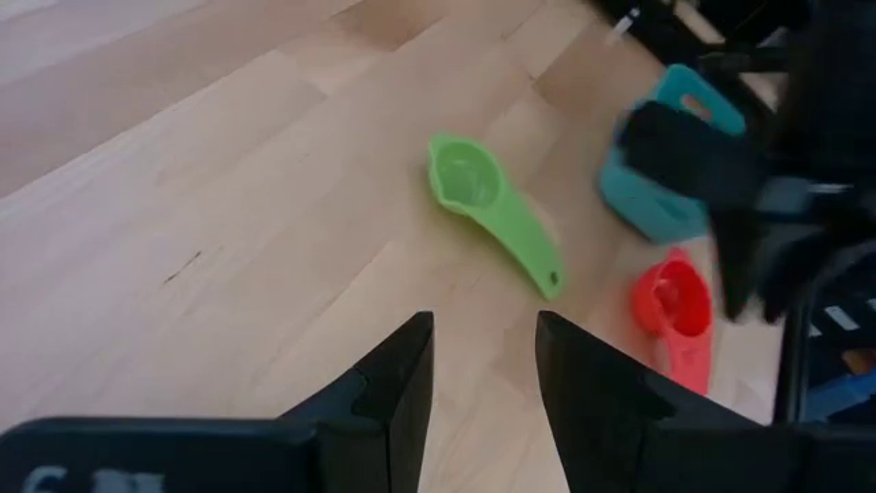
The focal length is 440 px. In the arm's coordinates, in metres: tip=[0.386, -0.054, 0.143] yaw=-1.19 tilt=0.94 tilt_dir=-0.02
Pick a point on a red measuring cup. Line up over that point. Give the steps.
Red measuring cup: at (671, 289)
Going straight down, the gripper lands at: (326, 408)
Offset right in the picture ≈ 0.251 m
Offset up in the picture ≈ 0.103 m
Picture right, in the arm's axes = (cos(yaw), sin(yaw)) = (cos(-1.19), sin(-1.19)) = (0.372, -0.928)
Picture up, in the arm's axes = (-sin(yaw), cos(yaw)) = (0.928, 0.372)
Move = offset right × picture right + offset up × picture up = 0.251 × (0.372, -0.928) + 0.103 × (0.928, 0.372) = (0.189, -0.195) m
Target = tip + move = (0.386, -0.054) + (0.189, -0.195) = (0.575, -0.249) m
Distance to move = √(0.189² + (-0.195)²) = 0.272 m
Lined up before the move (within 0.02 m)? 0.272 ≥ 0.02, so no
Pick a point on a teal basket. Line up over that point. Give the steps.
Teal basket: at (664, 214)
Going straight down, the gripper lands at: (326, 408)
Offset right in the picture ≈ 0.228 m
Offset up in the picture ≈ 0.152 m
Picture right, in the arm's axes = (cos(yaw), sin(yaw)) = (cos(-1.19), sin(-1.19)) = (0.372, -0.928)
Picture up, in the arm's axes = (-sin(yaw), cos(yaw)) = (0.928, 0.372)
Move = offset right × picture right + offset up × picture up = 0.228 × (0.372, -0.928) + 0.152 × (0.928, 0.372) = (0.226, -0.155) m
Target = tip + move = (0.386, -0.054) + (0.226, -0.155) = (0.612, -0.209) m
Distance to move = √(0.226² + (-0.155)²) = 0.274 m
Lined up before the move (within 0.02 m)? 0.274 ≥ 0.02, so no
